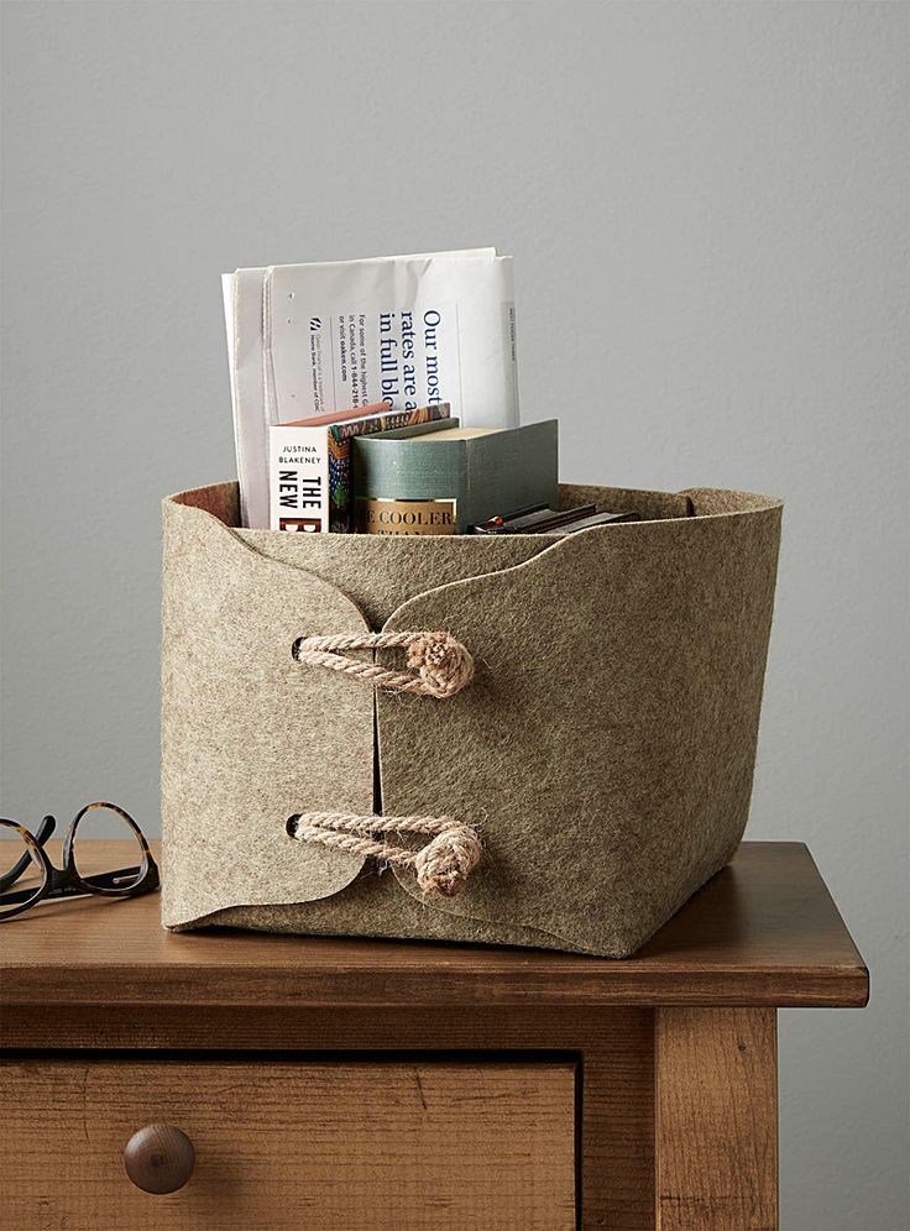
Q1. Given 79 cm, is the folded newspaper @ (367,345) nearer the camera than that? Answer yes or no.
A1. no

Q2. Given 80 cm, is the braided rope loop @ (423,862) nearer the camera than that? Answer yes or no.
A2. no

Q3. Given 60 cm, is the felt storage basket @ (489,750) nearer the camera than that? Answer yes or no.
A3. no

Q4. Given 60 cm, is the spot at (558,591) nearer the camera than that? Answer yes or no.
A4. no

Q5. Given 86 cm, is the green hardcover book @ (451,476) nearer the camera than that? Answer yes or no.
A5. no

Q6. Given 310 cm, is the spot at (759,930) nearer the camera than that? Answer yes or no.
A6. yes

